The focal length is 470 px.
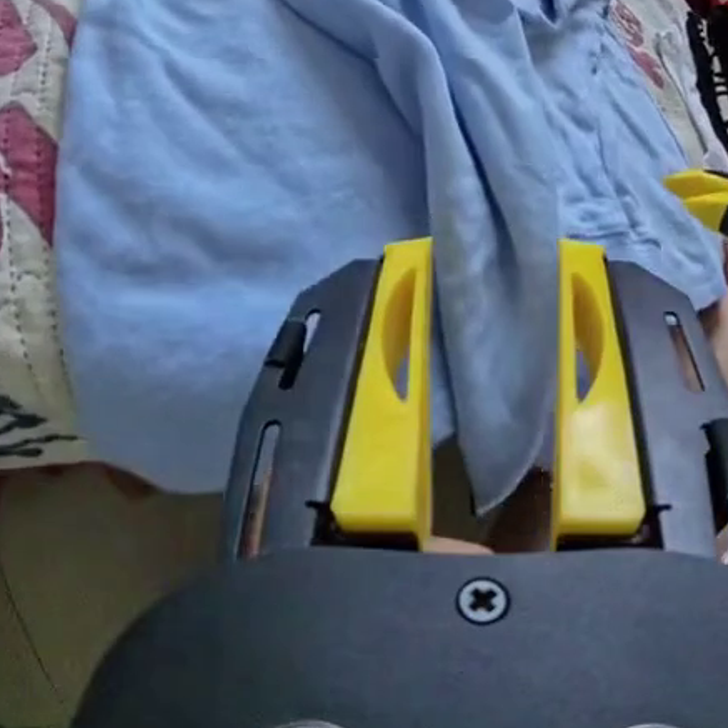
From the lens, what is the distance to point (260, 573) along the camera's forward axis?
0.203 ft

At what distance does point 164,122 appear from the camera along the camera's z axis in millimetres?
177

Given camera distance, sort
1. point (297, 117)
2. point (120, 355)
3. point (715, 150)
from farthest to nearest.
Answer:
1. point (715, 150)
2. point (297, 117)
3. point (120, 355)

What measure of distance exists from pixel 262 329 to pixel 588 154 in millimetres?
296

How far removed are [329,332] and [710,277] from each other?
457mm

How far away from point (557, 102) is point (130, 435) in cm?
36.5

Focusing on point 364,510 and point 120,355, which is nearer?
point 364,510

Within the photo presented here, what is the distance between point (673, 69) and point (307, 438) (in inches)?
32.35

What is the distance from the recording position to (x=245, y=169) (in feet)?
0.628

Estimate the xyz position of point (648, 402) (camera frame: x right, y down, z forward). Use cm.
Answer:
(4.8, 0.9, 7.2)

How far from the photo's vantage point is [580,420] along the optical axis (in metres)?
0.074

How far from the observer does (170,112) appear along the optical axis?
17.8cm

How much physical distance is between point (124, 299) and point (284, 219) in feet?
0.242

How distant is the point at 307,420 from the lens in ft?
0.278

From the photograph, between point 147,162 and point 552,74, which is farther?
point 552,74

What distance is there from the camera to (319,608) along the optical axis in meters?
0.058

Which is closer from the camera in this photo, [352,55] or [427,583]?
[427,583]

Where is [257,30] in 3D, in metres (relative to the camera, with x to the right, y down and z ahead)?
(-0.065, -0.163, 0.201)

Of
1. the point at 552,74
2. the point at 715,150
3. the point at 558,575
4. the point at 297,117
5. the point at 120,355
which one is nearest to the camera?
the point at 558,575

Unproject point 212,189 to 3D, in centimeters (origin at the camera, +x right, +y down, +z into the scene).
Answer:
(-6.6, -6.8, 18.4)

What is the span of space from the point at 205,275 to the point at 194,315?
0.053 ft

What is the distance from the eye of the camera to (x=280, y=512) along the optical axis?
75 millimetres

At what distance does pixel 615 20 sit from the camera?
50.4 cm
